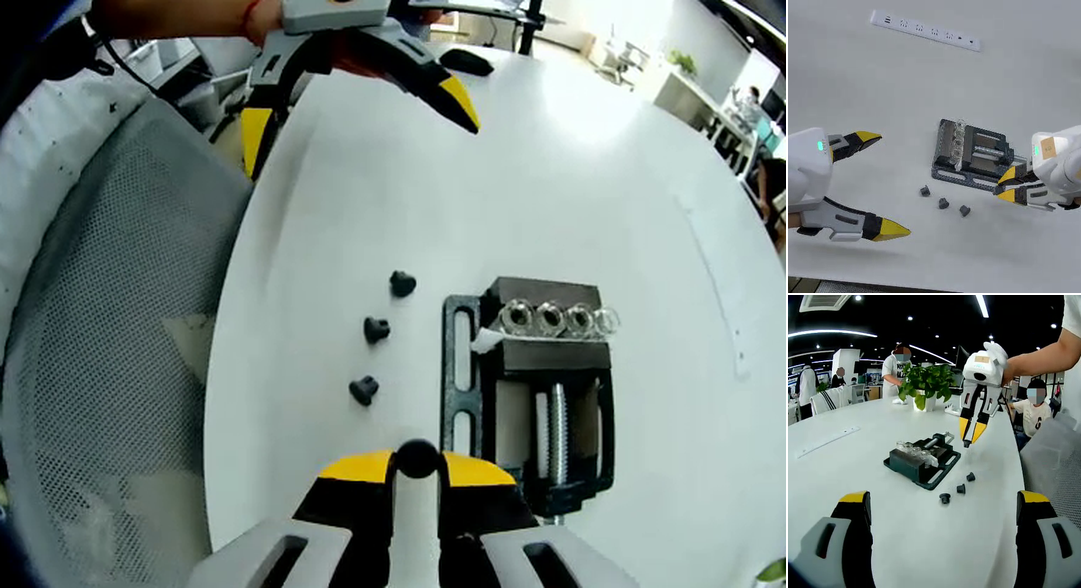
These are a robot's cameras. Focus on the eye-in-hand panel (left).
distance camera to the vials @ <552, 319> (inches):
6.3
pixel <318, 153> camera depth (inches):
11.7
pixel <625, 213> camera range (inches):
10.5
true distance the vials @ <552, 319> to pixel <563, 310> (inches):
0.4
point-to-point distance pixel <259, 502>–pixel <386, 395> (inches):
4.9
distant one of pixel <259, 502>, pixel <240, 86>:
pixel <240, 86>
